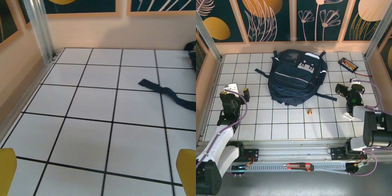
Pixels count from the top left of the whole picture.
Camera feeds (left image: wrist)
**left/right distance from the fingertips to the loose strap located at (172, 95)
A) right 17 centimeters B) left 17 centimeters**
A) right 17 centimeters

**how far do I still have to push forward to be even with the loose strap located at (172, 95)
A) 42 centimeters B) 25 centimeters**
B) 25 centimeters

